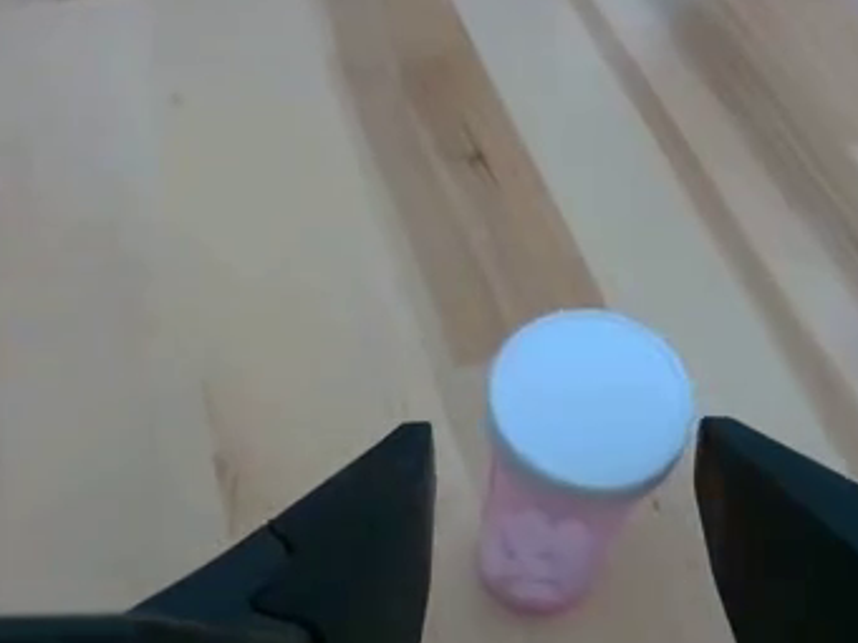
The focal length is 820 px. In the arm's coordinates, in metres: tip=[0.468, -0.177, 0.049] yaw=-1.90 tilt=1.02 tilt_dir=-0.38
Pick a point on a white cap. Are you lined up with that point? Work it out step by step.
White cap: pixel (589, 399)
Going straight down, the gripper lands at: (565, 457)
Offset right in the picture ≈ 0.002 m
Offset up in the picture ≈ 0.004 m
Picture right, in the arm's axes = (cos(yaw), sin(yaw)) = (cos(-1.90), sin(-1.90)) = (-0.323, -0.946)
Picture up, in the arm's axes = (-sin(yaw), cos(yaw)) = (0.946, -0.323)
Move = offset right × picture right + offset up × picture up = 0.002 × (-0.323, -0.946) + 0.004 × (0.946, -0.323) = (0.003, -0.003) m
Target = tip + move = (0.468, -0.177) + (0.003, -0.003) = (0.471, -0.180) m
Distance to move = √(0.003² + (-0.003)²) = 0.004 m
Lined up (within 0.02 m)? 0.004 < 0.02, so yes
